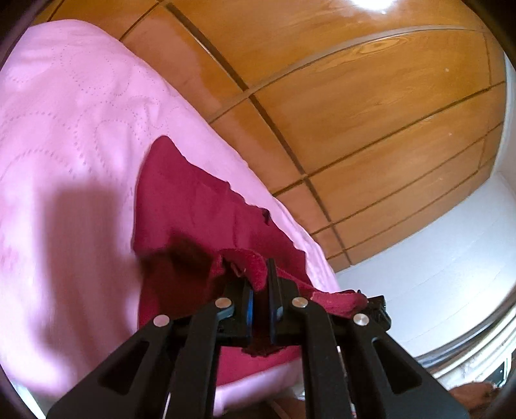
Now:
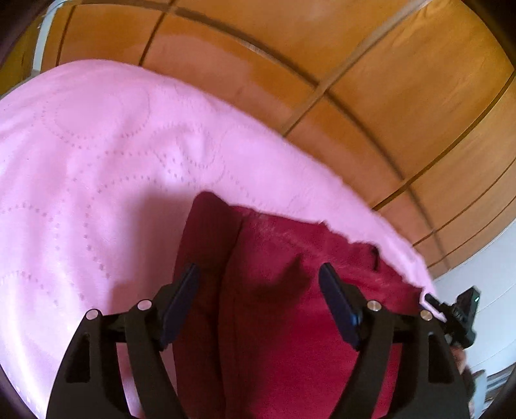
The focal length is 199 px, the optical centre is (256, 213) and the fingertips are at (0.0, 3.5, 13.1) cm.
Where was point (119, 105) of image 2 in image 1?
[112, 71]
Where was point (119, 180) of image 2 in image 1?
[112, 119]
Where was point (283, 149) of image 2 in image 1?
[207, 130]
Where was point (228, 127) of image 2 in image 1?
[174, 106]
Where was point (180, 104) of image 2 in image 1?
[148, 82]
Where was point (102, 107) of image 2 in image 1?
[101, 68]
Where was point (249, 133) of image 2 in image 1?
[187, 114]
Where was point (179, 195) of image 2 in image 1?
[142, 140]
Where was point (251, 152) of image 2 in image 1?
[186, 126]
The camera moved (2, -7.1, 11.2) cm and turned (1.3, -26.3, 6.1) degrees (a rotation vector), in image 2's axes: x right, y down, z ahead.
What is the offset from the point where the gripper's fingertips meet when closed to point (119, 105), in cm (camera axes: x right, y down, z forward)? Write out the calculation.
Same point in image 1: (112, 71)
Lens distortion: too large to triangulate
Estimated depth: about 17.2 cm
Right of the camera: about -16.7 cm
Down from the camera: about -13.2 cm
Offset = (right, down, depth) - fingertips = (-16.7, -13.2, 17.2) - (0.0, 3.5, 13.1) = (-16.7, -16.7, 4.1) cm
Between the fingers? no
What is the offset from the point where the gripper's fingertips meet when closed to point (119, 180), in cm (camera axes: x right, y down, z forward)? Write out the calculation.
Same point in image 1: (112, 119)
Lens distortion: too large to triangulate
Estimated depth: about 13.7 cm
Right of the camera: about -11.5 cm
Down from the camera: about -2.9 cm
Offset = (right, down, depth) - fingertips = (-11.5, -2.9, 13.7) - (0.0, 3.5, 13.1) = (-11.5, -6.4, 0.6) cm
Between the fingers? no
